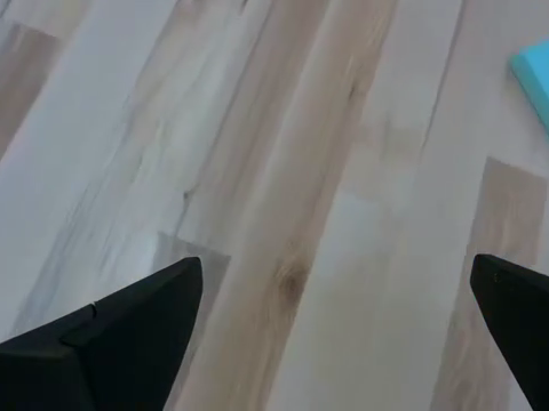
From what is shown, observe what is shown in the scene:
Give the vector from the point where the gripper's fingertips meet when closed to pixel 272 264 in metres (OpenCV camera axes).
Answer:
(-0.019, 0.012, 0.098)

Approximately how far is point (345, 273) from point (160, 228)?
10.5 cm

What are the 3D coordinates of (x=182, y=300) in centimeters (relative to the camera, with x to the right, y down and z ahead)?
(-2.3, 2.4, 9.4)

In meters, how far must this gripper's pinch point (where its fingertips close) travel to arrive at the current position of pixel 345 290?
0.104

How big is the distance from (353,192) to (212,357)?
4.74 inches

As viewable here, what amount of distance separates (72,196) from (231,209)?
0.275 feet

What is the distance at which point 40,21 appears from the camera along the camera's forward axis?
22.4 cm

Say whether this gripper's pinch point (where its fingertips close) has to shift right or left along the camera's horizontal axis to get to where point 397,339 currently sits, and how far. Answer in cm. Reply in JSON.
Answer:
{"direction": "right", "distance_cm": 5.1}

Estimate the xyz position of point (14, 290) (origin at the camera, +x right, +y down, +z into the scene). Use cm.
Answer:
(-12.9, 4.2, 19.3)

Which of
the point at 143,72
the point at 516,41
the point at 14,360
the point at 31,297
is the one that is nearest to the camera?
the point at 14,360

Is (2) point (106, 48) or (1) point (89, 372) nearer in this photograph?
(1) point (89, 372)

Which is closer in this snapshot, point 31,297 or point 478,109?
point 31,297

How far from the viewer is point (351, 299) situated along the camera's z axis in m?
0.205

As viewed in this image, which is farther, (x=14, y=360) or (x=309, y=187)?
(x=309, y=187)

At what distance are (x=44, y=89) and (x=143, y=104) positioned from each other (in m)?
0.054

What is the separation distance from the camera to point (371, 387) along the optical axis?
0.196 meters

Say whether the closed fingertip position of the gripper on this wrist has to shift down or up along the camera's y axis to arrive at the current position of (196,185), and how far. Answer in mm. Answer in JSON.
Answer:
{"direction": "up", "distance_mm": 31}

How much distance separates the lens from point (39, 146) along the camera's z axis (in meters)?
0.209

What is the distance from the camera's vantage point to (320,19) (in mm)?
241

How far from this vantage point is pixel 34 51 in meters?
0.220

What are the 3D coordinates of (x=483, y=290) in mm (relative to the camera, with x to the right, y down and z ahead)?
(57, 23, 97)

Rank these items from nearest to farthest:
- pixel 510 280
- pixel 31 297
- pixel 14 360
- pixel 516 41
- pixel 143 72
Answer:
pixel 14 360, pixel 510 280, pixel 31 297, pixel 143 72, pixel 516 41

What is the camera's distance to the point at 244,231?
20.8cm

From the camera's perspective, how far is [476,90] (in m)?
0.241

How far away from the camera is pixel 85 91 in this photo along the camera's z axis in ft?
0.713

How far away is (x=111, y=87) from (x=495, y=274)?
0.215 m

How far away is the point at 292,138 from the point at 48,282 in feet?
0.493
